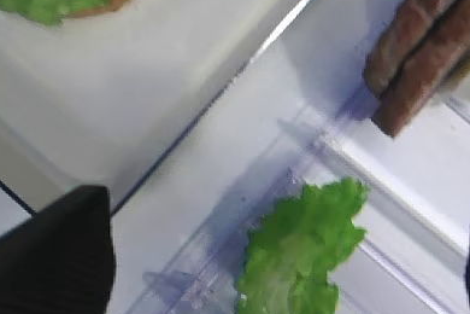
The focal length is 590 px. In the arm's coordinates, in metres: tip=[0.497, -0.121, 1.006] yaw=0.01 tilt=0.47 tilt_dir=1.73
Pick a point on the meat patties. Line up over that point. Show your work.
Meat patties: pixel (439, 30)
Where the gripper would land: (322, 178)
Offset right in the image: about 0.048 m
Offset up in the image: about 0.061 m
Image right, in the arm's axes = (cos(yaw), sin(yaw)) = (cos(0.01), sin(0.01)) = (1.000, 0.010)
Image up, in the arm's axes = (-sin(yaw), cos(yaw)) = (-0.010, 1.000)
Move = offset right * image right + offset up * image up = 0.048 * (1.000, 0.010) + 0.061 * (-0.010, 1.000) = (0.047, 0.061) m
New position = tip + move = (0.497, -0.121) + (0.047, 0.061) = (0.544, -0.060) m
Length of the move = sqrt(0.047^2 + 0.061^2) = 0.077 m
Lined up before moving (within 0.02 m)? 0.077 >= 0.02, so no
